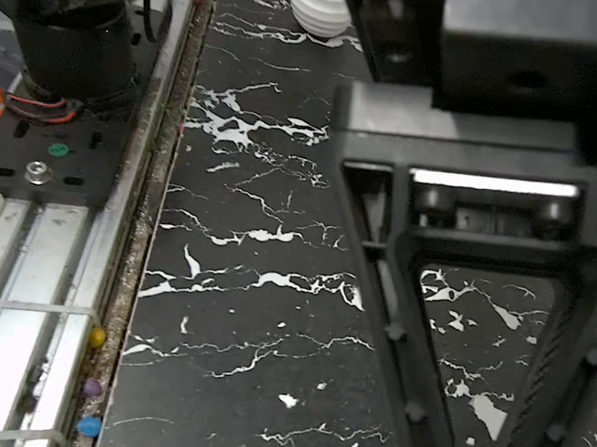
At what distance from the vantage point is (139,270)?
32.6 cm

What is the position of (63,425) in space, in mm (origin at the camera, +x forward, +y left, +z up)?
(276, 110, -94)

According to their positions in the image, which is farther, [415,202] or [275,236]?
[275,236]

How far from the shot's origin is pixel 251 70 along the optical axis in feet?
1.468

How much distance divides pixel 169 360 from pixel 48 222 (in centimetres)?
11.2

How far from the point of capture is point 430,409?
93 millimetres

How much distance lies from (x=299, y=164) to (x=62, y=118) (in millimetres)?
152

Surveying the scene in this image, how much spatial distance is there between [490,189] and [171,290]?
0.847 ft

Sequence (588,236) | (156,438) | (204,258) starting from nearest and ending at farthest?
(588,236)
(156,438)
(204,258)

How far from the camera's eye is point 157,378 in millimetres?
282

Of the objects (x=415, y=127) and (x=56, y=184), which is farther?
(x=56, y=184)

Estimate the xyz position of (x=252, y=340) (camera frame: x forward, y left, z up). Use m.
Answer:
(0.297, 0.023, -0.064)

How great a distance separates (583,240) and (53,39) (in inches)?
13.56

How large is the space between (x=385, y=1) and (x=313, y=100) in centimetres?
36.3

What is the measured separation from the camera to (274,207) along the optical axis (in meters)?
0.359

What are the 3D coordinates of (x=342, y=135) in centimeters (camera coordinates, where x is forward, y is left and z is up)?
(9.2, -0.9, 1.6)

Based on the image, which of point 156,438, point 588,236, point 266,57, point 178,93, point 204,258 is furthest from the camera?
point 266,57

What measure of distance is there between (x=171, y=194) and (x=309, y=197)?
0.298 ft

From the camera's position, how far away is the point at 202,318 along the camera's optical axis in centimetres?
30.4

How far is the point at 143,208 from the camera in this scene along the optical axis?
1.146 ft

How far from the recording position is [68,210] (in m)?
0.340

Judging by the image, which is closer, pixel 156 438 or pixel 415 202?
pixel 415 202

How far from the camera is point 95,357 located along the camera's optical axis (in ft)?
0.981
